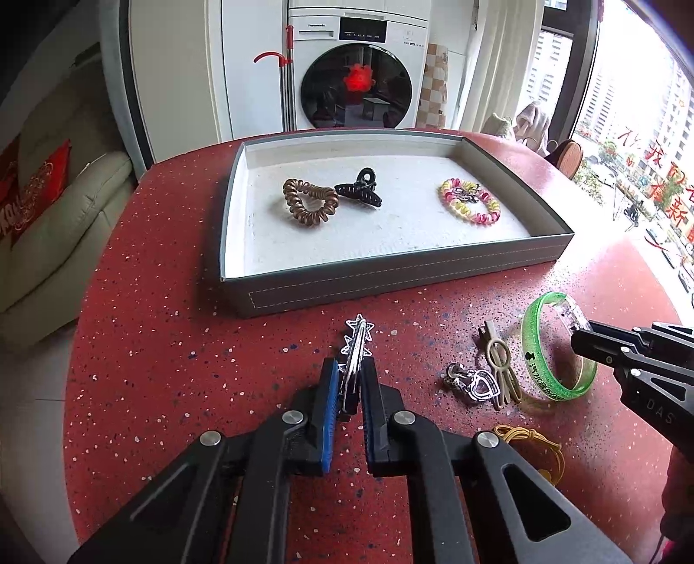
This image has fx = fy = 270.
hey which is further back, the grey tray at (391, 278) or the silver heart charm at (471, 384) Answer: The grey tray.
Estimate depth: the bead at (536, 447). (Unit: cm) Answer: 10.9 cm.
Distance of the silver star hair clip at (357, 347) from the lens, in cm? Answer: 13.7 cm.
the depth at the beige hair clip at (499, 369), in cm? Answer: 13.7 cm.
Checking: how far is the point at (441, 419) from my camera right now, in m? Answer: 0.125 m.
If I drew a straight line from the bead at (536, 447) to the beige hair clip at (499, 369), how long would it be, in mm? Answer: 56 mm.
